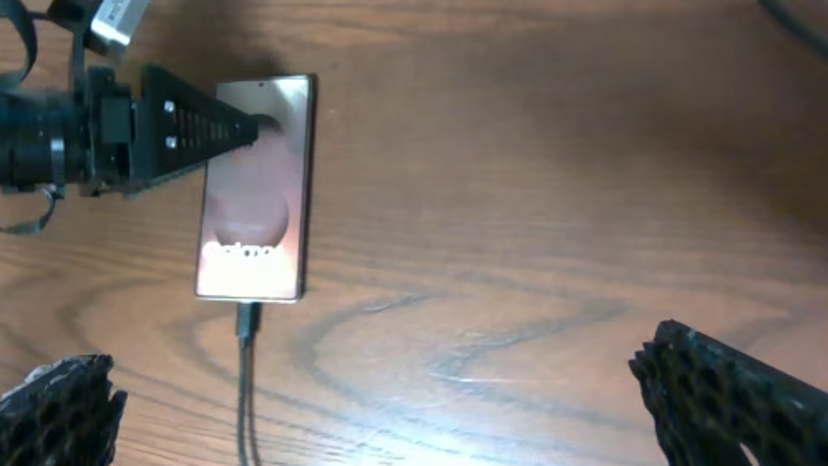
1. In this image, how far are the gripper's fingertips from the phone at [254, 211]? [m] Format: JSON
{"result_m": 0.302}
